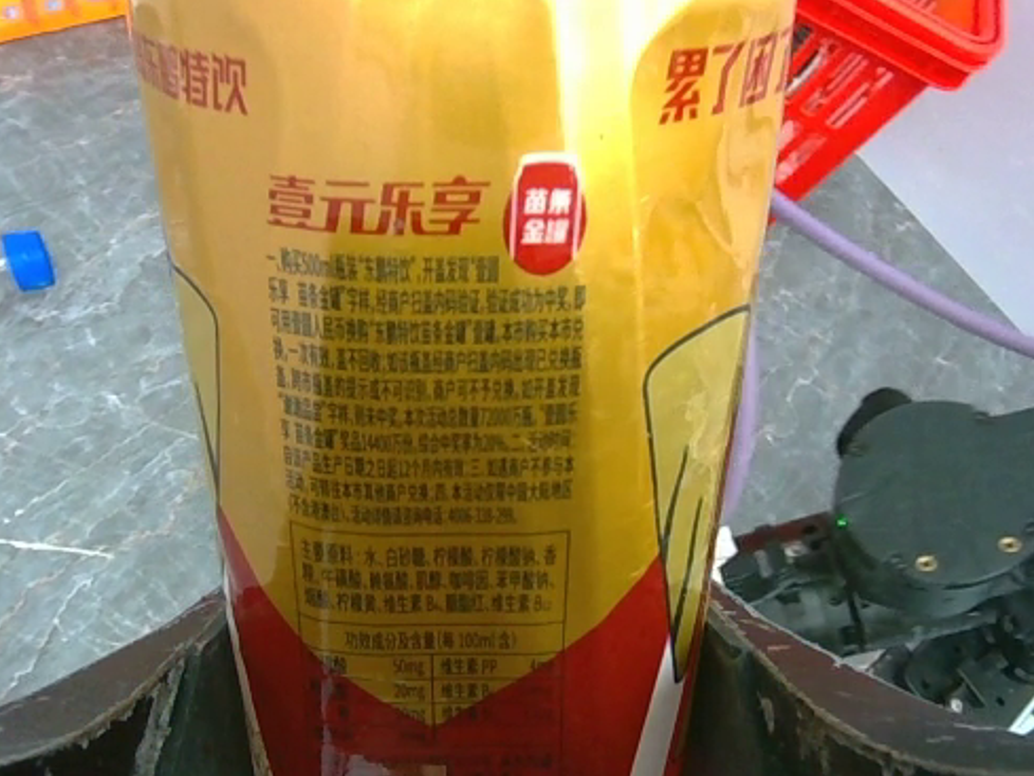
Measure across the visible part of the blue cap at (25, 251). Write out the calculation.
True size ≈ 3.0 cm
Edge pixels: (19, 231), (38, 289)
Apparent size = √((38 − 19)² + (289 − 231)²) = 61 px
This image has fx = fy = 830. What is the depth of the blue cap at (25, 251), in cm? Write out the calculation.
Depth = focal length × true size / apparent size = 830 × 3.0 / 61 = 40.8 cm
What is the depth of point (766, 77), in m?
0.074
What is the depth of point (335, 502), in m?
0.083
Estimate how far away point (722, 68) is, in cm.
6.9
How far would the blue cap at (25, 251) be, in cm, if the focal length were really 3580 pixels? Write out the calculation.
Depth = focal length × true size / apparent size = 3580 × 3.0 / 61 = 176.1 cm
